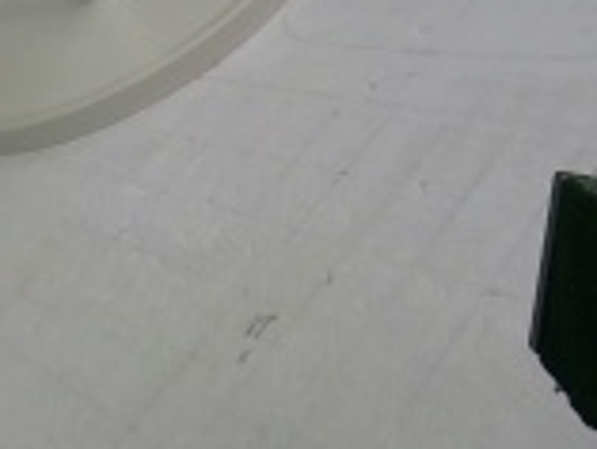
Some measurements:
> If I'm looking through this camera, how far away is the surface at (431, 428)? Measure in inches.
7.0 in, roughly.
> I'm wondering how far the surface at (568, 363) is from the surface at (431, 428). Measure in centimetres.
Around 7.8 cm.
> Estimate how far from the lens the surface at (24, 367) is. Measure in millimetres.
About 233 mm.
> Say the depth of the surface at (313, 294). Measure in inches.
Maybe 8.5 in.
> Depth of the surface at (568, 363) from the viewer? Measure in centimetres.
10.4 cm.
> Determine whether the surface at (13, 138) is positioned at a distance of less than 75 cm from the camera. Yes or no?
yes
